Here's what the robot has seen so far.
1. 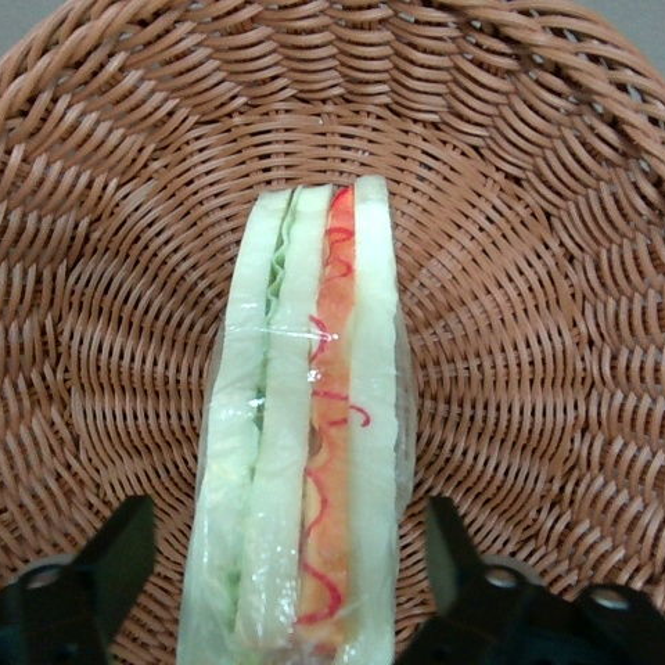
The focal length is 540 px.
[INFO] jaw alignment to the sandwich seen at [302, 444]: right by 4 mm / up by 31 mm
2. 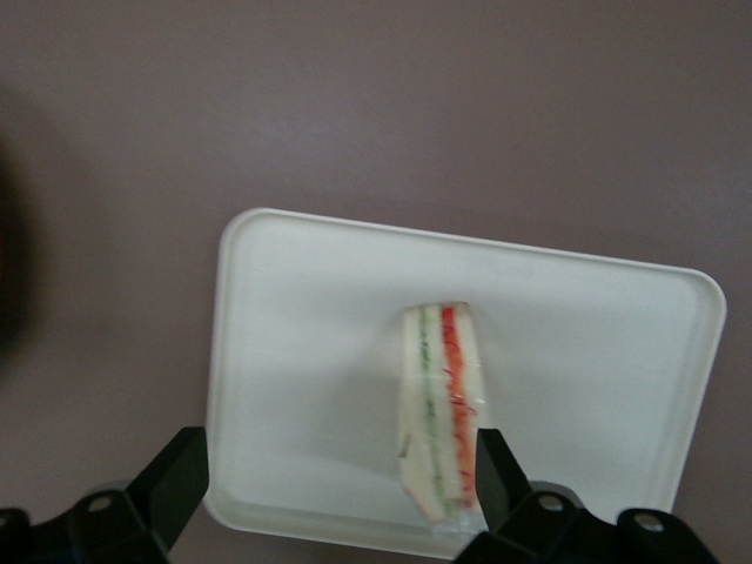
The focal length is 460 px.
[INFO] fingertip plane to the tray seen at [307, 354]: 192 mm
